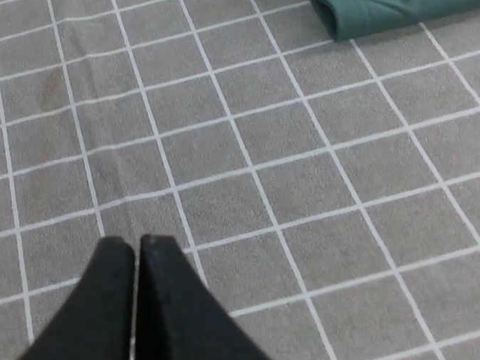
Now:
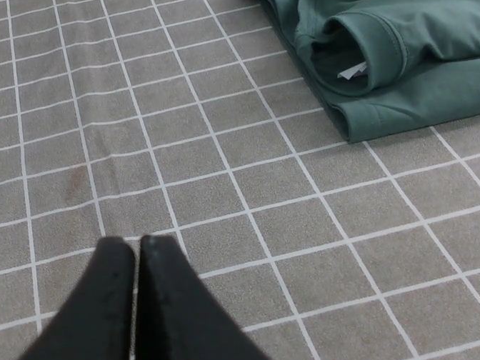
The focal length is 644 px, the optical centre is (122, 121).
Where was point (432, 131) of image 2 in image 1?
[422, 28]
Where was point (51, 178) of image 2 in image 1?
[24, 80]
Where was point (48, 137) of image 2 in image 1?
[20, 34]
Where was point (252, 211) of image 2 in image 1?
[234, 117]
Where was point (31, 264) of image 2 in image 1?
[7, 175]
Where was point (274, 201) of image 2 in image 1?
[257, 105]
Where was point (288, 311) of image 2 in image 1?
[267, 222]
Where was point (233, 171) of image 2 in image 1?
[216, 73]
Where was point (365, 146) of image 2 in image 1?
[352, 44]
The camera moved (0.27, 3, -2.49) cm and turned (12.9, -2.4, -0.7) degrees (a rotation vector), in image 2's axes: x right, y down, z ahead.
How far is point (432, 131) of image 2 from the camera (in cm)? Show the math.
Same point in image 1: (422, 28)
Lens distortion: small
Without the rotation = (422, 28) rotated by (-12.9, 2.4, 0.7) degrees = (454, 177)
Parallax in y = 177 - 131 = 46 px
Pixels from centre = 177 - 121 = 56 px
Depth = (focal length * move down - pixels from centre * move ahead) / parallax = (644 * 3 - 56 * (-2.49)) / 46 = (1932 - (-139.44)) / 46 = 2071.44 / 46 = 45.0 cm
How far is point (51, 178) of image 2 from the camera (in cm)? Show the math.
Same point in image 1: (24, 80)
Lens distortion: small
Without the rotation = (24, 80) rotated by (-12.9, 2.4, 0.7) degrees = (50, 225)
Parallax in y = 225 - 178 = 47 px
Pixels from centre = 225 - 121 = 104 px
Depth = (focal length * move down - pixels from centre * move ahead) / parallax = (644 * 3 - 104 * (-2.49)) / 47 = (1932 - (-258.96)) / 47 = 2190.96 / 47 = 46.6 cm
